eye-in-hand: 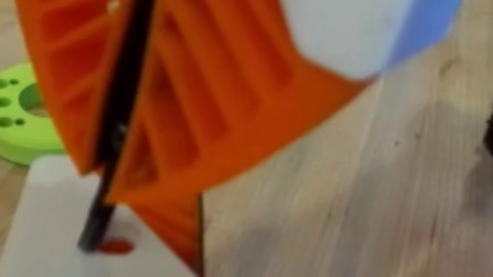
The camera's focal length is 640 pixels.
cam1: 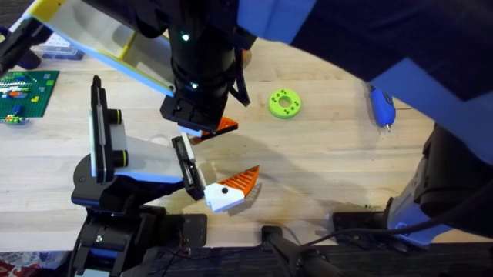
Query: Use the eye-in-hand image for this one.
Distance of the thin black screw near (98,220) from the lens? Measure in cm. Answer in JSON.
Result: {"value_cm": 12.5}
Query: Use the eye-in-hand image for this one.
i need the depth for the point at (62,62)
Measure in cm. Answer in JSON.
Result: {"value_cm": 10.0}
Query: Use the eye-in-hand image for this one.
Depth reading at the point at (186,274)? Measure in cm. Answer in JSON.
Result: {"value_cm": 13.0}
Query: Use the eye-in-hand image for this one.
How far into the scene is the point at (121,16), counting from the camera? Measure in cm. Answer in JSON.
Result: {"value_cm": 9.5}
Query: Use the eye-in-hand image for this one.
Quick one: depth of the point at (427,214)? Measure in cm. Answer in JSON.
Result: {"value_cm": 42.0}
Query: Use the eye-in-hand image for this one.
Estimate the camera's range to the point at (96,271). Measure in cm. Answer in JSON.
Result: {"value_cm": 12.7}
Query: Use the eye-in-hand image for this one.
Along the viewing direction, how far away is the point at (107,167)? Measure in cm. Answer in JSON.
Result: {"value_cm": 10.9}
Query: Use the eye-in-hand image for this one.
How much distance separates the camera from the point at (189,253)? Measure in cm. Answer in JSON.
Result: {"value_cm": 13.6}
